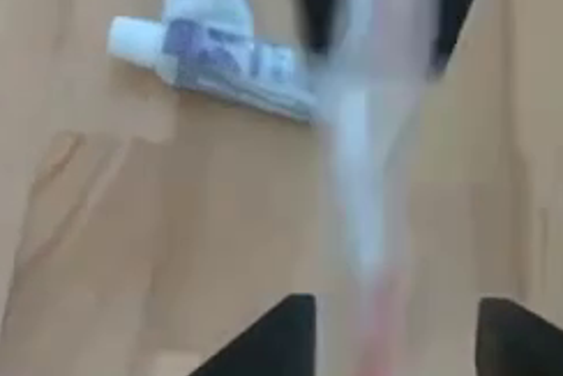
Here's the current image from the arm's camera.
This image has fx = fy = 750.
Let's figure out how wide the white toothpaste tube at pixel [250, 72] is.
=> 2.5 centimetres
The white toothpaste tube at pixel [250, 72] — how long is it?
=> 7.6 centimetres
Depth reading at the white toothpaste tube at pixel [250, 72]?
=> 28.0 centimetres
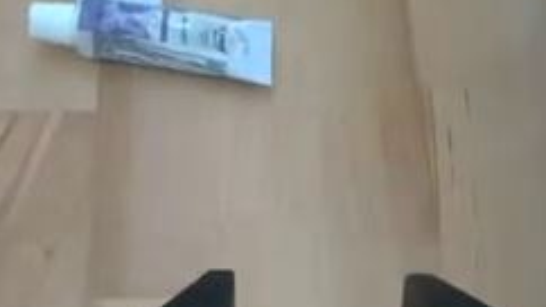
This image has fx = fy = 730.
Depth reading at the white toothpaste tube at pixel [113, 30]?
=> 29.5 centimetres
